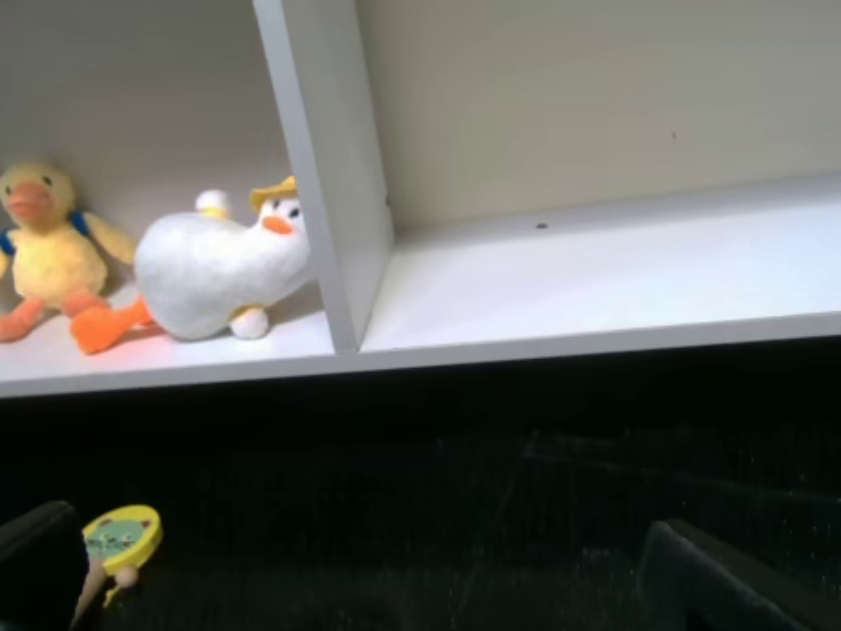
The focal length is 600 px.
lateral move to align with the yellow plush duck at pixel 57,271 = 237 mm to the left
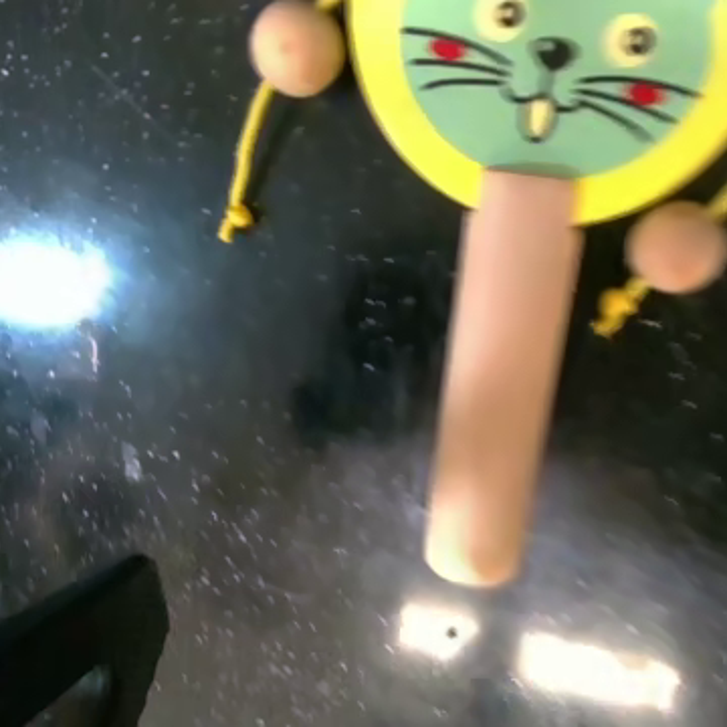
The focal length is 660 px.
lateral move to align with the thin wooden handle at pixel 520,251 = 7 mm to the right
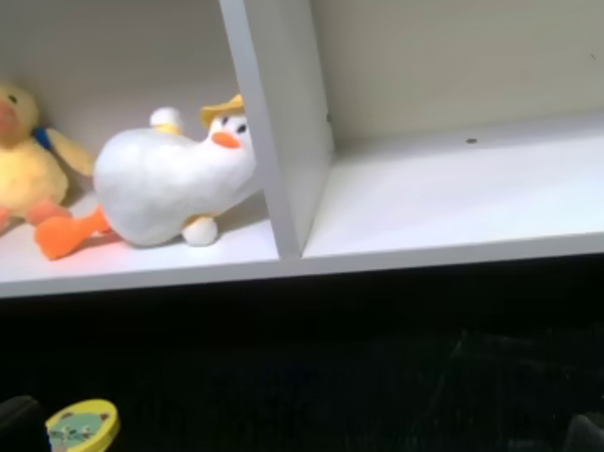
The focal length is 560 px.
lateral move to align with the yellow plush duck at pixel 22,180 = 236 mm to the left
